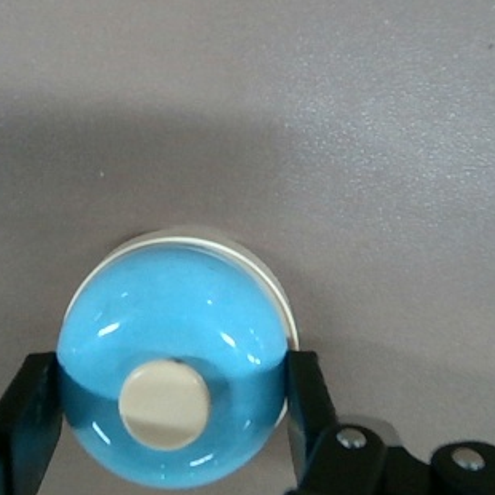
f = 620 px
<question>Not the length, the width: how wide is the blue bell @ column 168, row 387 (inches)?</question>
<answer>Best guess: 2.1 in.</answer>
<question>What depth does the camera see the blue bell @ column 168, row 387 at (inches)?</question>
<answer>5.0 in from the camera.</answer>
